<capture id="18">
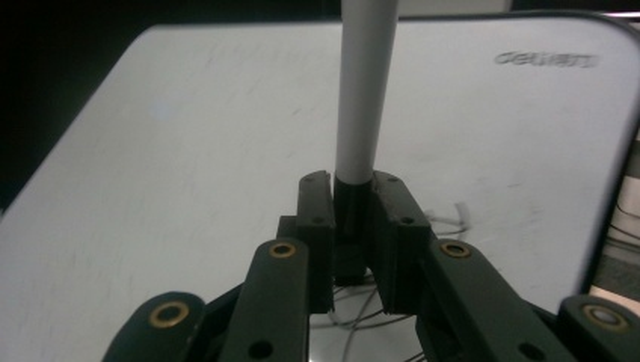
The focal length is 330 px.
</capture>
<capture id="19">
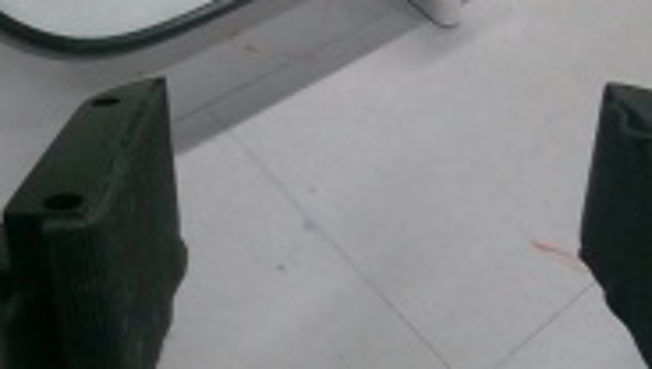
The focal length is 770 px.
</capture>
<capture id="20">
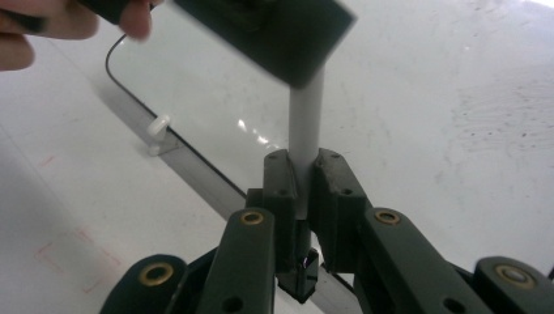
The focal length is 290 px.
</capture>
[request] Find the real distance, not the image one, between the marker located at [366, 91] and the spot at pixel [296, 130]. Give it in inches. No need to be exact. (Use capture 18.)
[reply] 3 inches
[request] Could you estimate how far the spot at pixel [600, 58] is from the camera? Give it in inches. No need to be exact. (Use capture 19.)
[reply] 9 inches
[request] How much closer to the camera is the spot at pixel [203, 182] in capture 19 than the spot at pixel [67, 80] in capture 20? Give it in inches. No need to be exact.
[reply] 5 inches
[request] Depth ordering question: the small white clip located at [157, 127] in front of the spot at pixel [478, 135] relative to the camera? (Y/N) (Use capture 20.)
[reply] N
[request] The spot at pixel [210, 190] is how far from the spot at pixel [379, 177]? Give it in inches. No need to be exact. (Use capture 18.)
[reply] 4 inches
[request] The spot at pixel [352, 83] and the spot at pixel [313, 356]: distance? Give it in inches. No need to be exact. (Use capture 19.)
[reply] 3 inches
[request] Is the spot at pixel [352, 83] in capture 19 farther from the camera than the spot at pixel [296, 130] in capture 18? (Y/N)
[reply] Y
